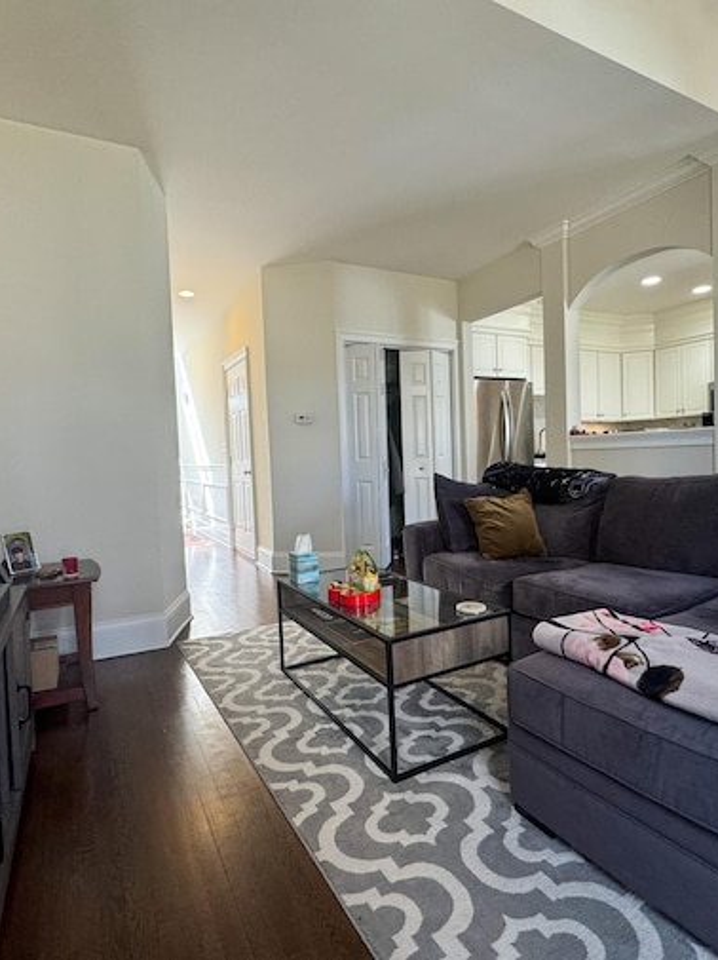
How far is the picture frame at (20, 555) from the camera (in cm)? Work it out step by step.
Edges: (15, 531), (24, 572)
Physical size ≈ 18.4 cm
Size in the image = √((24 − 15)² + (572 − 531)²) = 42 px
Focal length ≈ 520 px
Distance from the camera = focal length × physical size ÷ size in the image = 520 × 18.4 ÷ 42 = 227.8 cm
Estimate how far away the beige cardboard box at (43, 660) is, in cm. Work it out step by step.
Edges: (44, 635), (46, 691)
Physical size ≈ 23.1 cm
Size in the image = √((46 − 44)² + (691 − 635)²) = 56 px
Distance from the camera = focal length × physical size ÷ size in the image = 520 × 23.1 ÷ 56 = 214.5 cm
